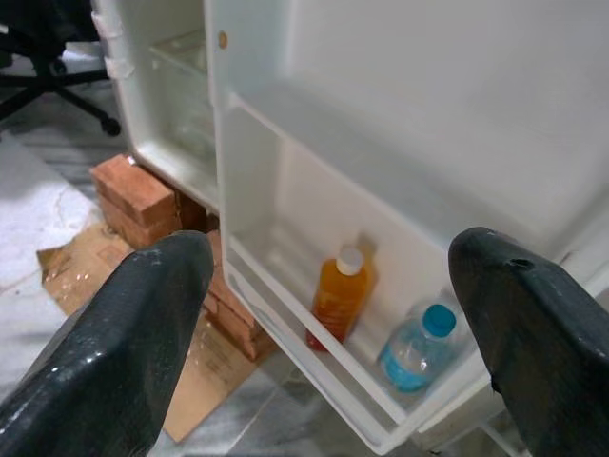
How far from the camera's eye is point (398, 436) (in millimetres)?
423

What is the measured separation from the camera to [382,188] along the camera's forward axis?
1.026ft

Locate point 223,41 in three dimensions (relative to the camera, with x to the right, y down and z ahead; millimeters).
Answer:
(-78, -174, 361)

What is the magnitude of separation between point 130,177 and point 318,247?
1.850ft

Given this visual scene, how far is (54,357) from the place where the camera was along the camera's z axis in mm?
55

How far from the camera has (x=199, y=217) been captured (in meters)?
0.971

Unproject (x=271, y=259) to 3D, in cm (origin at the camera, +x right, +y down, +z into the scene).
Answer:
(-5.5, 5.2, 61.8)

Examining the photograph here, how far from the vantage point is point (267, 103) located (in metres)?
0.384

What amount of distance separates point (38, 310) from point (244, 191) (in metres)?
0.664

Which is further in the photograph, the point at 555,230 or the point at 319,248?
the point at 319,248

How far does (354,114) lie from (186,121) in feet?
2.009

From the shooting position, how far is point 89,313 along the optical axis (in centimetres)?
6.0

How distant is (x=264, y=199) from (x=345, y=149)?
0.685 feet

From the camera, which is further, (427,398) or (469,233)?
(427,398)

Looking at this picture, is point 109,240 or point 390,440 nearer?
point 390,440

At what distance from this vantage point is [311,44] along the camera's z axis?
0.364 meters

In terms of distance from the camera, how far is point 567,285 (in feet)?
0.219

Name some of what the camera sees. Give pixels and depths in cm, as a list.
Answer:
- orange bottle (340, 295): 44.9 cm
- blue cap (439, 321): 36.3 cm
